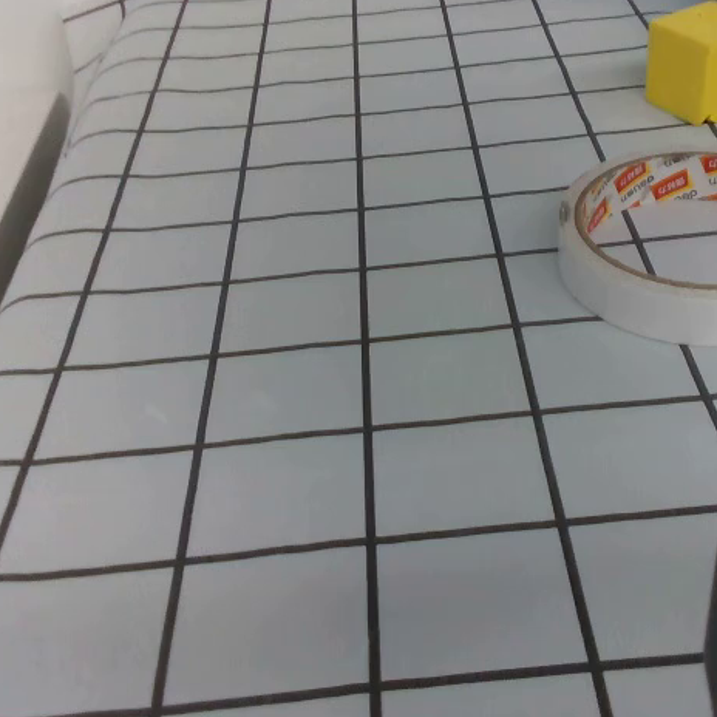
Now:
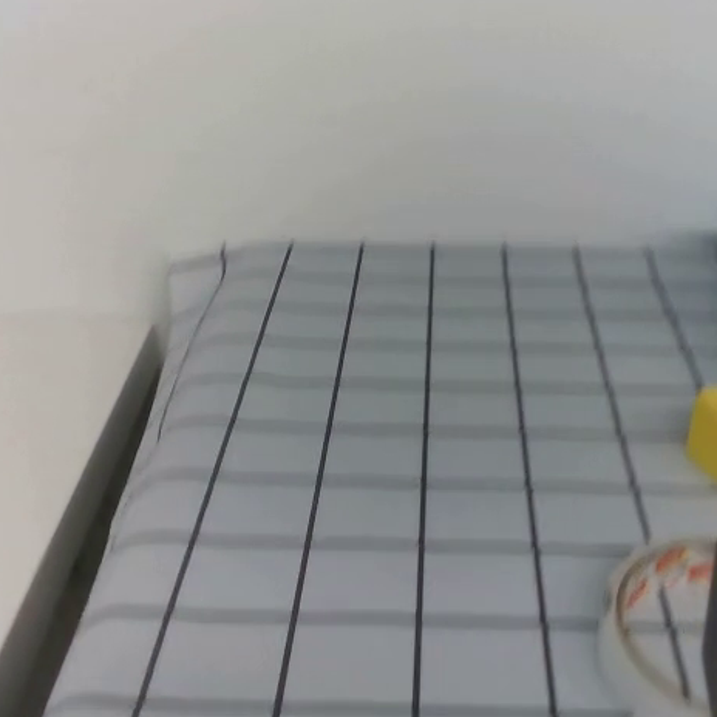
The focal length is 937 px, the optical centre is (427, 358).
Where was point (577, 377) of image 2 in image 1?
[521, 52]
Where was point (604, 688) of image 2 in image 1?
[569, 299]
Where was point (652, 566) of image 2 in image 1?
[612, 184]
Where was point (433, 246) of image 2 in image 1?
out of view
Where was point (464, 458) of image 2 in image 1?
[402, 132]
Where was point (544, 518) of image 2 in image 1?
[494, 171]
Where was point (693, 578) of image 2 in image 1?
[659, 196]
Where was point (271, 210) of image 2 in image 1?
out of view
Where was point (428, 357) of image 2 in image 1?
[356, 53]
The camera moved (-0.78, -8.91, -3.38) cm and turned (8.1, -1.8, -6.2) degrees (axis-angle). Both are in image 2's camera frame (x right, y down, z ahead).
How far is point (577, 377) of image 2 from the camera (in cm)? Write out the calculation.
In image 1: (521, 52)
Lens distortion: small
With the camera's turn undone = (521, 52) rotated by (-8.1, 1.8, 6.2) degrees = (572, 205)
Shift in y = 205 - 377 = -172 px
Pixels from centre = 205 - 358 = -153 px
Depth = (focal length * move down - pixels from centre * move ahead) / shift = (937 * (-8.91) - (-153) * (-3.38)) / (-172) = (-8348.67 - 517.14) / (-172) = -8865.81 / (-172) = 51.5 cm
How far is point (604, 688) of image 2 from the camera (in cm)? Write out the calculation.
In image 1: (569, 299)
Lens distortion: small
With the camera's turn undone = (569, 299) rotated by (-8.1, 1.8, 6.2) degrees = (598, 449)
Shift in y = 449 - 688 = -239 px
Pixels from centre = 449 - 358 = 91 px
Depth = (focal length * move down - pixels from centre * move ahead) / shift = (937 * (-8.91) - 91 * (-3.38)) / (-239) = (-8348.67 - (-307.58)) / (-239) = -8041.09 / (-239) = 33.6 cm
